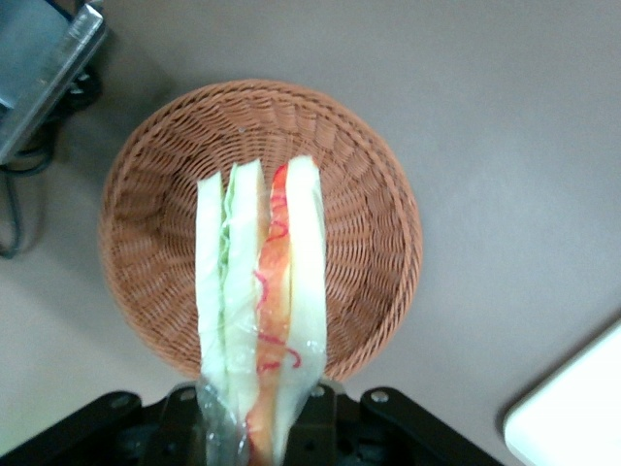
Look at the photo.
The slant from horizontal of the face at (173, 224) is 3°.
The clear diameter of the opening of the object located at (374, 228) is 267 millimetres.
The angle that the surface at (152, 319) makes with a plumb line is 29°.
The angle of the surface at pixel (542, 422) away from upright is 89°.
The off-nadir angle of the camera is 14°.
